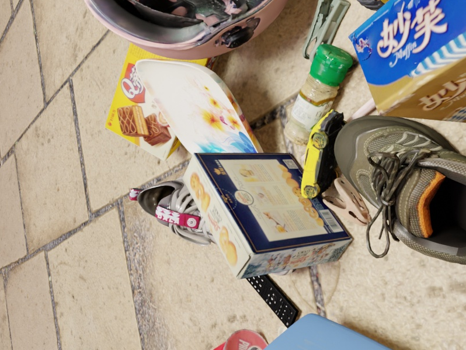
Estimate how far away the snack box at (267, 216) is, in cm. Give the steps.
Edge pixels: (184, 173), (352, 240)
True span: about 20.0 cm
Span in the image = sqrt((352 - 184)^2 + (240 - 173)^2) = 181 px
Focal length: about 540 px
Depth = focal length * true span / span in the image = 540 * 20.0 / 181 = 59.7 cm
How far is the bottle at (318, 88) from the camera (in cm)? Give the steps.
Edge pixels: (339, 47), (292, 142)
True span: about 11.7 cm
Span in the image = sqrt((339 - 292)^2 + (142 - 47)^2) = 106 px
Depth = focal length * true span / span in the image = 540 * 11.7 / 106 = 59.6 cm
